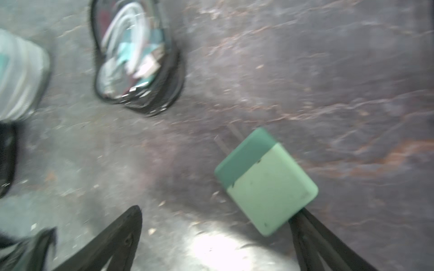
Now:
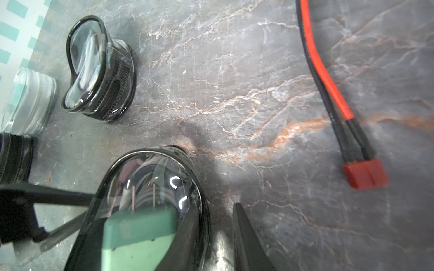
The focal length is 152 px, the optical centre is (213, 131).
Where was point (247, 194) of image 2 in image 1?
[353, 212]
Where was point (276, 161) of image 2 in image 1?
[388, 179]
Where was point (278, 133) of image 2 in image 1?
[391, 149]
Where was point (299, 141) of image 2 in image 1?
[417, 161]
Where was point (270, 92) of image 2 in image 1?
[381, 104]
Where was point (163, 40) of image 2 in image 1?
[225, 21]
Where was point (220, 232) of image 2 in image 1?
hidden
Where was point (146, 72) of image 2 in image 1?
[199, 59]
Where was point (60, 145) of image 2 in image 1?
[66, 137]
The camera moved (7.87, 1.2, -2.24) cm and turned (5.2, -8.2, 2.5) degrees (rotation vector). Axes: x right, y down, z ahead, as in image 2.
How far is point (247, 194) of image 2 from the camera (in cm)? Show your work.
Match in image 1: (353, 212)
Lens distortion: small, but non-square pixels can throw off triangulation
Depth by eye ≈ 9.8 cm
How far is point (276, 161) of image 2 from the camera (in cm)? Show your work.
Match in image 1: (388, 179)
Lens distortion: small
With the camera's turn undone = (388, 179) rotated by (-5.2, 8.2, -2.5) degrees = (461, 197)
Parallax in x = 461 − 276 = 185 px
Pixels from centre = 461 − 213 = 248 px
Depth = (focal length × move right − pixels from centre × move ahead) ÷ parallax = (152 × 7.87 − 248 × (-2.24)) ÷ 185 = (1196.24 − (-555.52)) ÷ 185 = 1751.76 ÷ 185 = 9.5 cm
